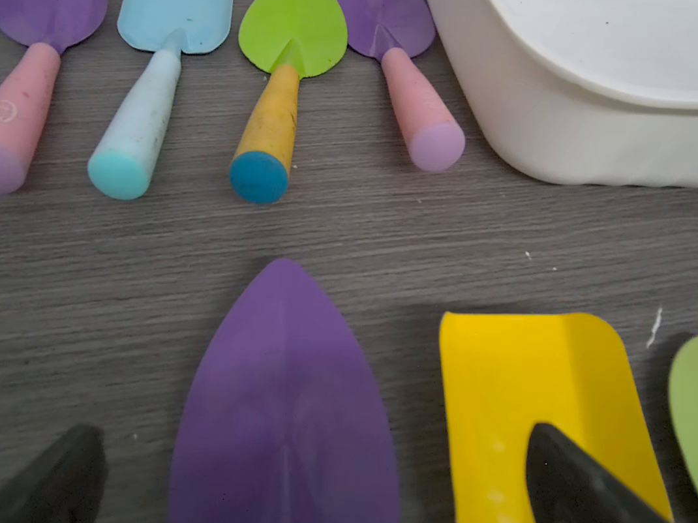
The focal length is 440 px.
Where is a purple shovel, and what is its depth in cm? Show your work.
Pixel: (286, 506)
Edges: (178, 434), (391, 434)
Span in the image = 391 - 178 = 213 px
True span ≈ 7.0 cm
Depth = focal length * true span / span in the image = 440 * 7.0 / 213 = 14.5 cm
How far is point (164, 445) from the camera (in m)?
0.146
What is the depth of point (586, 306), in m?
0.192
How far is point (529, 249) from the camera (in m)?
0.209
